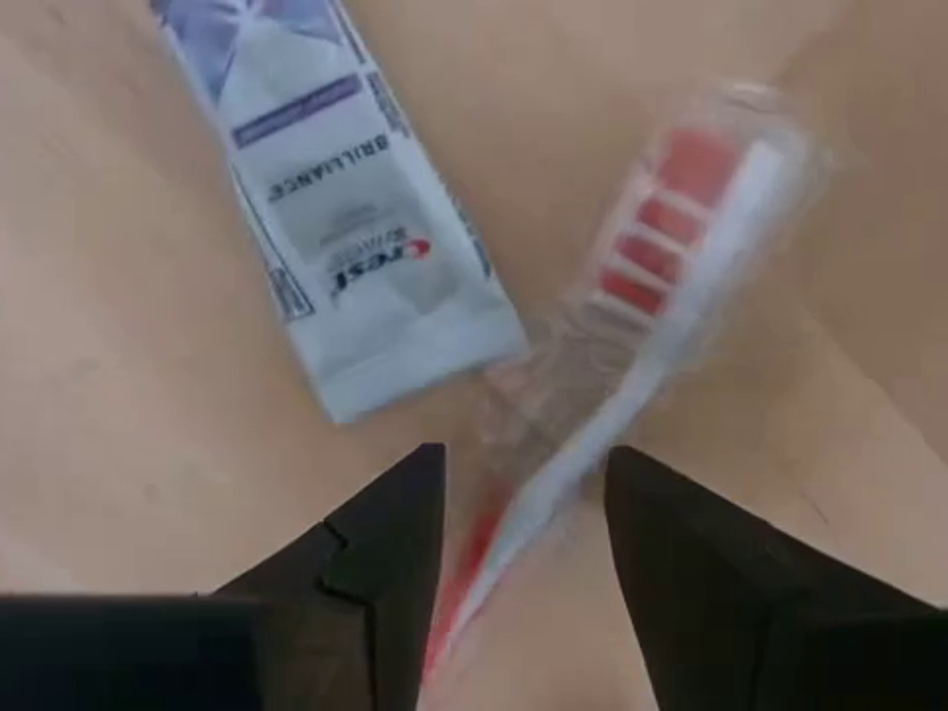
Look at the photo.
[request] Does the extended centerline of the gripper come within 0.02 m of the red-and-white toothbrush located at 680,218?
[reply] No
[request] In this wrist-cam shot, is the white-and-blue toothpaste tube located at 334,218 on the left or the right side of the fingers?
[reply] Left
